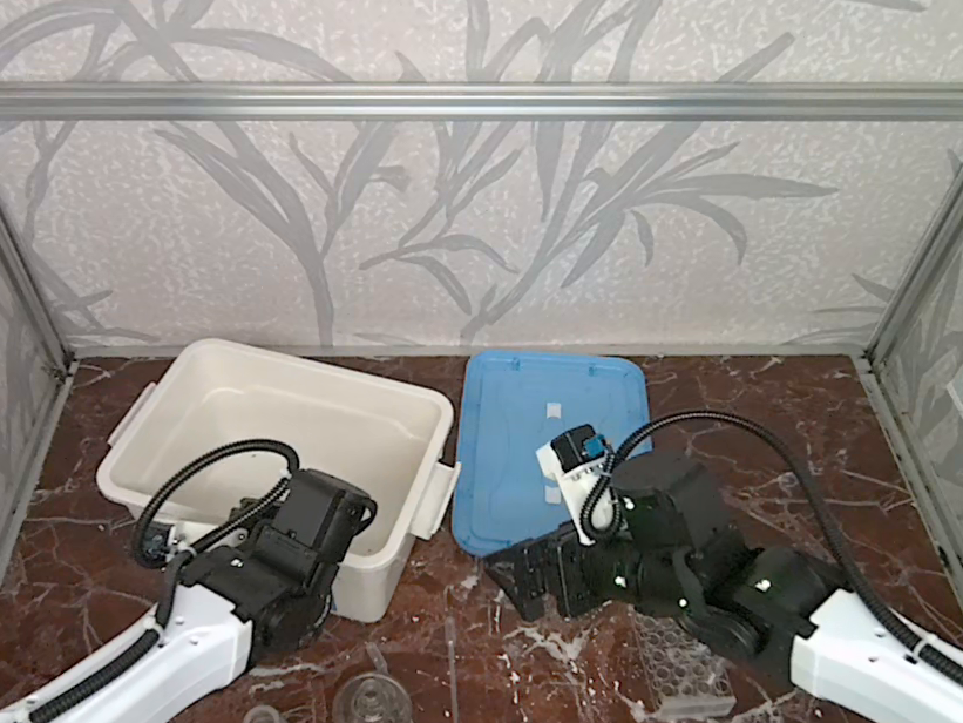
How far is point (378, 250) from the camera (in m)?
1.156
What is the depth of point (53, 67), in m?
0.949
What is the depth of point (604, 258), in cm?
116.8
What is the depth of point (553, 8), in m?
0.914
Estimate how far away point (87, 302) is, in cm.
120.7
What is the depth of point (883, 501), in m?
1.079
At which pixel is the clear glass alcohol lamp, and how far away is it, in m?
(372, 710), 0.847 m
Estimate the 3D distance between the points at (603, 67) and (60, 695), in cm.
83.8
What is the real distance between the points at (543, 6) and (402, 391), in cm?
43.4
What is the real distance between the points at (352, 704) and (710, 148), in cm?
76.2
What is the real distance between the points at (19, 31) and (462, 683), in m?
0.841
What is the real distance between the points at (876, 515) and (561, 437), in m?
0.587
